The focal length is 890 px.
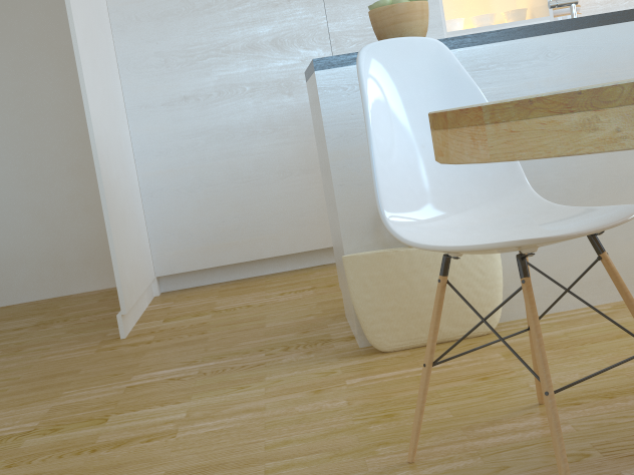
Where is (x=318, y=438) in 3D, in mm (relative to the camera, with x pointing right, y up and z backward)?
(4, -478, -2148)

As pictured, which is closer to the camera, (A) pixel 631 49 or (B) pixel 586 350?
(B) pixel 586 350

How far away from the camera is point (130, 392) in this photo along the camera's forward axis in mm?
2856

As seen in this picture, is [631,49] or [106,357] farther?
[106,357]

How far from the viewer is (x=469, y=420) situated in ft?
6.87

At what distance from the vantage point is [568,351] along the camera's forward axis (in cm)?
250

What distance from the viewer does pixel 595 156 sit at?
2896 mm

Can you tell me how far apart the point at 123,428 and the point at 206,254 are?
7.27ft

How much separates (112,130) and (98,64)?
307 millimetres

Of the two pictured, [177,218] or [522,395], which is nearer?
[522,395]

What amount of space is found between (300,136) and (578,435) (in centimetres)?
295

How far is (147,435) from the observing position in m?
2.39

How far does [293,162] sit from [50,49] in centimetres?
163

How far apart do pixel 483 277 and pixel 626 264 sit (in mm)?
534

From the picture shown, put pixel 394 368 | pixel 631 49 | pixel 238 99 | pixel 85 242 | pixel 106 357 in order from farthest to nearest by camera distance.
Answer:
1. pixel 85 242
2. pixel 238 99
3. pixel 106 357
4. pixel 631 49
5. pixel 394 368

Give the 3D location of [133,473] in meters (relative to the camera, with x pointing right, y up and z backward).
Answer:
(-0.43, -0.55, -2.13)

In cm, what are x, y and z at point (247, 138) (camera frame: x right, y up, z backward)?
(-36, 51, -461)

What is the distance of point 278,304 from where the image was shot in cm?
390

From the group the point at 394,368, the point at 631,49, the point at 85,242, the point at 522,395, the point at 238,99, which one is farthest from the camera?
the point at 85,242

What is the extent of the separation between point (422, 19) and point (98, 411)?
1.61 m

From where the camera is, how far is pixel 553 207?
1941 millimetres

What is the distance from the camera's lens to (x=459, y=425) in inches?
81.7

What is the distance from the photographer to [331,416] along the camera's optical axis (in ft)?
7.52
